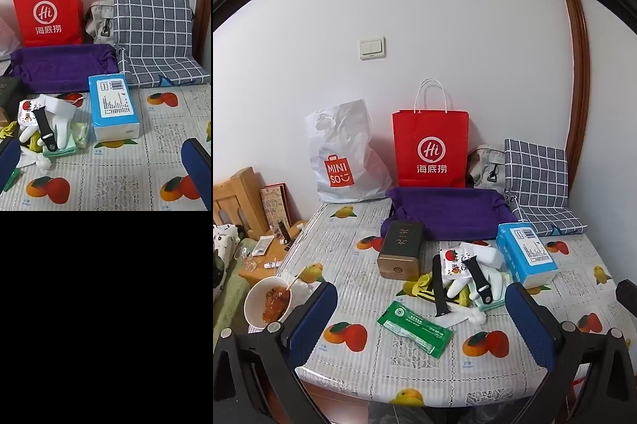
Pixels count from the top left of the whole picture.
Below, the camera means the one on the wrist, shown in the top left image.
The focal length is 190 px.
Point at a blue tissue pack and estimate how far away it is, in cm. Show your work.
Position in the image: (114, 107)
Opposite edges: (91, 109), (134, 104)
Size in the image = sqrt((134 - 91)^2 + (109 - 104)^2) = 43 px
Actual size: about 8.9 cm
Distance from the camera = focal length * actual size / size in the image = 190 * 8.9 / 43 = 39.3 cm
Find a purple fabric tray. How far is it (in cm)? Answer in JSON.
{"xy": [63, 66], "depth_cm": 60.2}
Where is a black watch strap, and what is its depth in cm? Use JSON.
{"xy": [46, 124], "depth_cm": 35.1}
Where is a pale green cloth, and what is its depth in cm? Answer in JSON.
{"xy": [79, 133], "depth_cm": 37.0}
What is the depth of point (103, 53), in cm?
60.1
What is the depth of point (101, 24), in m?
0.64
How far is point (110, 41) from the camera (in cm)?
63.8
